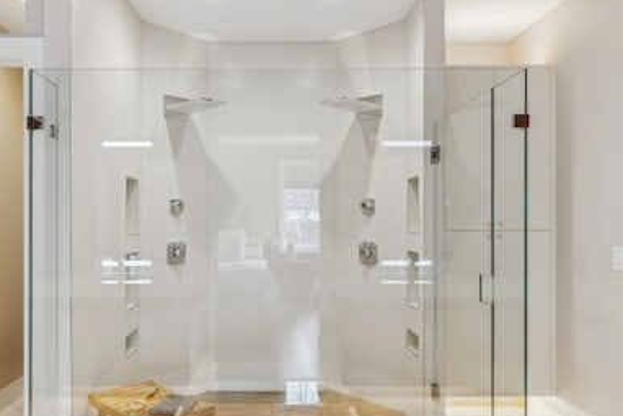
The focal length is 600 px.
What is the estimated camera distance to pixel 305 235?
2435 mm

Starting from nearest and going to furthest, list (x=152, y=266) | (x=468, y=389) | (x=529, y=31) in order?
(x=152, y=266) → (x=468, y=389) → (x=529, y=31)

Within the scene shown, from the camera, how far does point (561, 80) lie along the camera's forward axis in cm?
387

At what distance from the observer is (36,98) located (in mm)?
2362

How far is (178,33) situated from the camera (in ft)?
12.6

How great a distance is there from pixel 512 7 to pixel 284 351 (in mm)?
2694

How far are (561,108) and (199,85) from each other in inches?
95.2

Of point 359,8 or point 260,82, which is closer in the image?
point 260,82

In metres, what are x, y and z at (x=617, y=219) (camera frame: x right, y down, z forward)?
(1.57, 0.06, 3.23)

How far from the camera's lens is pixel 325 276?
2472 mm

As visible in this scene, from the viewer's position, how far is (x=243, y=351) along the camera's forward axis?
2406mm

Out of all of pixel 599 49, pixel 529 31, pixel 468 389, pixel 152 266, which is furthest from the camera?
pixel 529 31

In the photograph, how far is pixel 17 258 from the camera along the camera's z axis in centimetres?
415

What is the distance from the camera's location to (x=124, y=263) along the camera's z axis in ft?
7.88

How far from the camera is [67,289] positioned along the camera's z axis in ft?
7.86

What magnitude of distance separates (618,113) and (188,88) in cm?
221

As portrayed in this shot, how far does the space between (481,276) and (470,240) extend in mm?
175

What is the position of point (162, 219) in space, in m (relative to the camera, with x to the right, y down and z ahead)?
(-0.60, 0.05, 2.39)

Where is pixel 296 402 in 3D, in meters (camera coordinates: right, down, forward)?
(-0.07, 0.79, 2.42)

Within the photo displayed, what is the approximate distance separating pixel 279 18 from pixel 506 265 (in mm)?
2108

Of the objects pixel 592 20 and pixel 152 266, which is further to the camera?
pixel 592 20

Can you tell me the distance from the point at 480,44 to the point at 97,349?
11.5ft

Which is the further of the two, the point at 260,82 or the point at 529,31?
the point at 529,31
